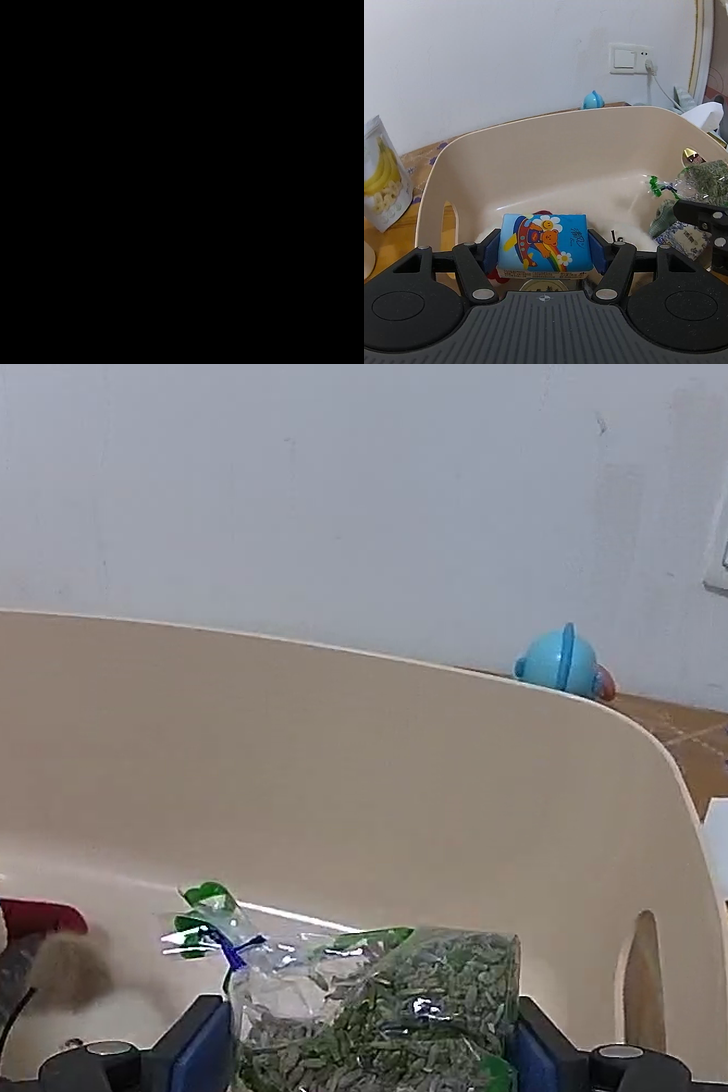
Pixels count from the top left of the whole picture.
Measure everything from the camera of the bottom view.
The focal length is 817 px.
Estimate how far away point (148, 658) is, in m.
0.283
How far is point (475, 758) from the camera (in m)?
0.278
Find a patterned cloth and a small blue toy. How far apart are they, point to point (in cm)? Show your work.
Patterned cloth: pixel (702, 728), depth ≈ 51.7 cm
Small blue toy: pixel (556, 663), depth ≈ 44.1 cm
Gap across the image ≈ 12.4 cm
Depth gap = 51.7 - 44.1 = 7.6 cm
Total distance = sqrt(gap across the image^2 + depth gap^2) = sqrt(12.4^2 + 7.6^2) = 14.5 cm
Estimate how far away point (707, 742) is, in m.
0.503
